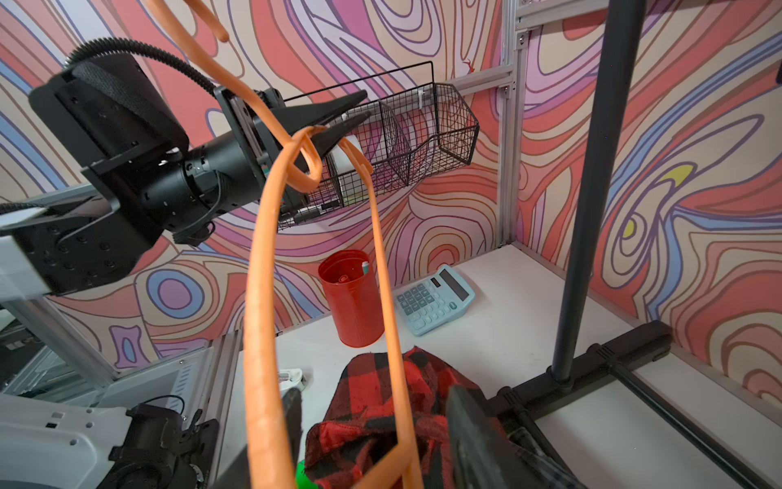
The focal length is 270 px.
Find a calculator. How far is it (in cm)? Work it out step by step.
Pixel: (436, 301)
Opposite edges: (404, 317), (466, 282)
Span in pixels = sqrt((466 - 404)^2 + (317 - 282)^2) = 71 px
Physical span: about 14.6 cm
Distance = focal length * physical span / span in pixels = 270 * 14.6 / 71 = 55.5 cm
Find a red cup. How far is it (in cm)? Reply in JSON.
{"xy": [351, 291], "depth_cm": 48.0}
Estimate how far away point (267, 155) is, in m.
0.215
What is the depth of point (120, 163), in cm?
20.2
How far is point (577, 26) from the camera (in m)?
0.453
